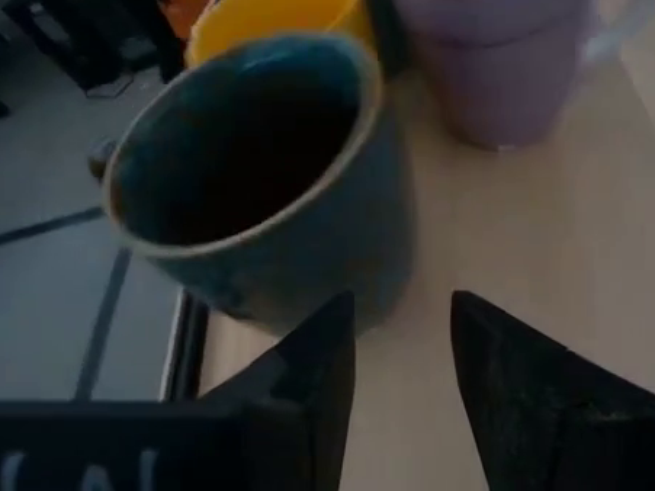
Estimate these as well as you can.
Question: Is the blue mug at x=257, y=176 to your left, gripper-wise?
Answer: yes

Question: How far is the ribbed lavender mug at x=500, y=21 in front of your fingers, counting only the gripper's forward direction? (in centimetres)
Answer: The ribbed lavender mug at x=500, y=21 is 10.4 cm ahead.

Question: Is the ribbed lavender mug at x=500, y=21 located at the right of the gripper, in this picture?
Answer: yes

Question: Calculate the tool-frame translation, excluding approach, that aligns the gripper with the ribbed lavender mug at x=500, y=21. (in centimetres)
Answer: It's 4.1 cm right and 7.1 cm up.

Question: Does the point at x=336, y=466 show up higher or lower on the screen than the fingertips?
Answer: In the photo, the point at x=336, y=466 appears lower than the fingertips.

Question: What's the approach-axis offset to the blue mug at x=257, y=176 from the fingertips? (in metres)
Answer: 0.098 m.

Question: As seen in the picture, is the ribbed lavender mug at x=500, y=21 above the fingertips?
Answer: Yes.

